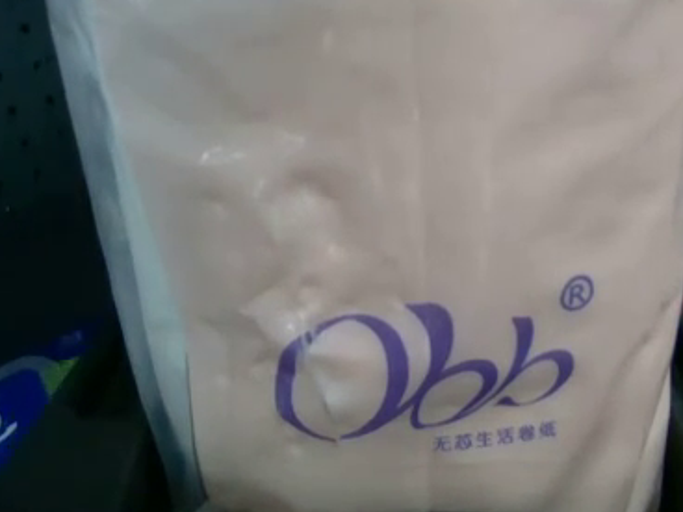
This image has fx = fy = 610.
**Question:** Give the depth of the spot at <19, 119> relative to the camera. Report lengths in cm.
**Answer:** 40.5 cm

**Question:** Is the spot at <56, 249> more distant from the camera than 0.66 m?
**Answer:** No

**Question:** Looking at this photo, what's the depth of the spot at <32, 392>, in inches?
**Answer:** 11.7 in

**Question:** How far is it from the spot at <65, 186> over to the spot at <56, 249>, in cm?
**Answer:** 4.7 cm

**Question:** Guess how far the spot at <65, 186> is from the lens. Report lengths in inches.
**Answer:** 17.6 in

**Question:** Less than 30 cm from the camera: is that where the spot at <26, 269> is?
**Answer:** No

